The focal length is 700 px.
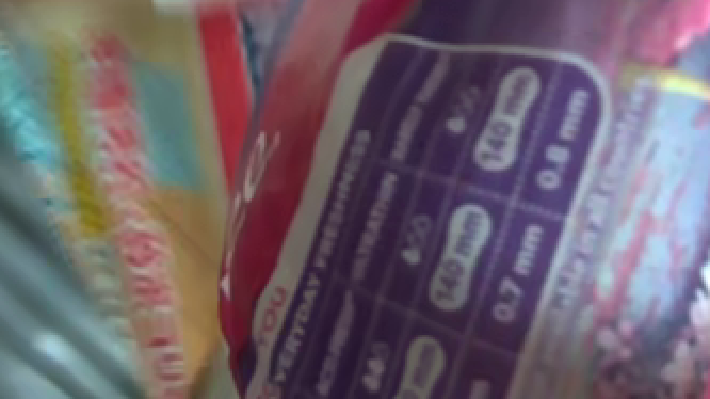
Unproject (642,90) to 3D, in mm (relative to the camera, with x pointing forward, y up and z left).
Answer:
(57, 9, -24)

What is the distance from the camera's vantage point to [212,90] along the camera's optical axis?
0.405ft

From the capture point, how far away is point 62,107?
0.421 feet

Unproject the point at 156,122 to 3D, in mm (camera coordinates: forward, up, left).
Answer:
(126, 13, 33)

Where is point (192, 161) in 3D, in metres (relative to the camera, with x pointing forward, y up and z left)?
(0.127, 0.006, 0.028)

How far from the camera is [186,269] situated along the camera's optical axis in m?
0.131

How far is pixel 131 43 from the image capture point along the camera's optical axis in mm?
123

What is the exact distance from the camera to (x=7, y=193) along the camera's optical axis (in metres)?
0.183

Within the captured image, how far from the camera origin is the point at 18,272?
0.189 meters

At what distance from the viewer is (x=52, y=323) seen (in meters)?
0.193

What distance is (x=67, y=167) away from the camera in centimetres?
13.1

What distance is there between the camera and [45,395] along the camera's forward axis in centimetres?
19.9
